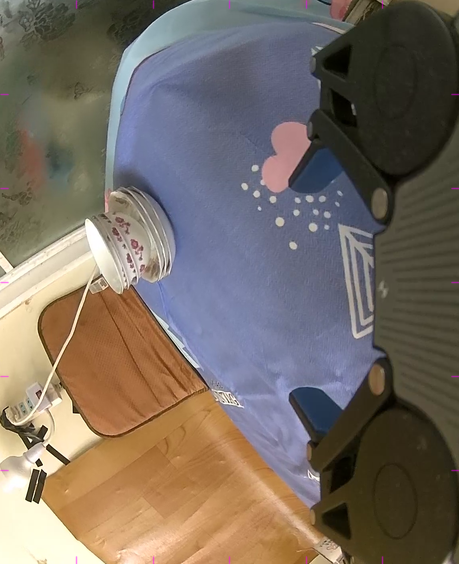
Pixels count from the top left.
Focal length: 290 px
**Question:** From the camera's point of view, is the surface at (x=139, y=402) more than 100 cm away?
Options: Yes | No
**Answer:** No

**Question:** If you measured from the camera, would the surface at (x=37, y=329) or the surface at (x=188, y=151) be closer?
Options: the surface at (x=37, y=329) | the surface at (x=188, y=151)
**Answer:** the surface at (x=188, y=151)

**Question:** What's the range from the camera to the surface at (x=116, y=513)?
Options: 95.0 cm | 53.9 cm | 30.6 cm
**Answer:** 53.9 cm

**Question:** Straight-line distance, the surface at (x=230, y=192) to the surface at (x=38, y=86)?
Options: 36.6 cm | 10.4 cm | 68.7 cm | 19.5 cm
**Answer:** 36.6 cm

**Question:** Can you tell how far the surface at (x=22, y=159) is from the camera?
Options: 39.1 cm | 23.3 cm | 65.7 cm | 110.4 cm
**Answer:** 39.1 cm

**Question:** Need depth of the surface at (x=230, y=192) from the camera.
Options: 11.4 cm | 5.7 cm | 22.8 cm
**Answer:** 22.8 cm

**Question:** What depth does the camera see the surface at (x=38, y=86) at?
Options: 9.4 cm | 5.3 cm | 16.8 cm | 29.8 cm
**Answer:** 29.8 cm

